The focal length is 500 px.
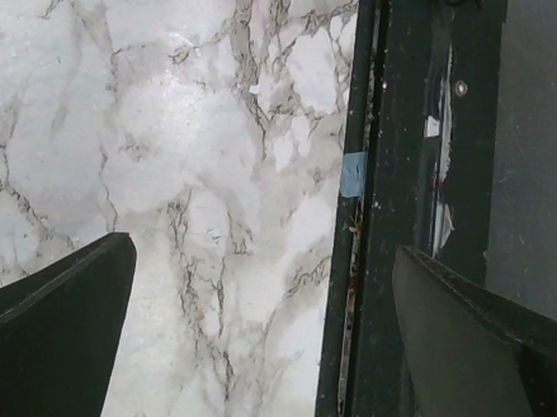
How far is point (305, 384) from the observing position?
33.3cm

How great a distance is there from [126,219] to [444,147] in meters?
0.25

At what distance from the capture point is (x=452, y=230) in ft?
1.29

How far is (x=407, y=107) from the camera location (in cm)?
37.6

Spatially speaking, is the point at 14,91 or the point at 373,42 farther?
the point at 373,42

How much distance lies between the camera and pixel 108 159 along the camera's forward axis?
0.888ft

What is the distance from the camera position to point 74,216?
0.26 meters

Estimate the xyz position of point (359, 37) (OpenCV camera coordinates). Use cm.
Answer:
(5.9, -12.4, 35.6)

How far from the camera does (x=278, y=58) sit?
32.1cm

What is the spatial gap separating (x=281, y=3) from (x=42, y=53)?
5.96 inches

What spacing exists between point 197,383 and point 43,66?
0.20 m

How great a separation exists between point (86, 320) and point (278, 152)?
0.22 meters

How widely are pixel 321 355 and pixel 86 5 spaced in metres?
0.26

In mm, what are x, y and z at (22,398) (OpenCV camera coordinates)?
(-45, 33, 87)

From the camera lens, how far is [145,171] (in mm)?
280

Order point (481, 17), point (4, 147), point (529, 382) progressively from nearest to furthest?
1. point (529, 382)
2. point (4, 147)
3. point (481, 17)

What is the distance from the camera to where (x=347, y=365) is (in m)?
0.36

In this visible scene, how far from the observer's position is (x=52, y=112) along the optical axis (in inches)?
10.10

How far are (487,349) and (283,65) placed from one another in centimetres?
27.1

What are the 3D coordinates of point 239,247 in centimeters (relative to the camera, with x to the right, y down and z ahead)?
(-2.4, 2.4, 30.9)

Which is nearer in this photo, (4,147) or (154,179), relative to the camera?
(4,147)

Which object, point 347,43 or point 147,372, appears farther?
point 347,43

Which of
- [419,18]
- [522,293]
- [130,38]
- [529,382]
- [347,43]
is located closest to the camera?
[529,382]
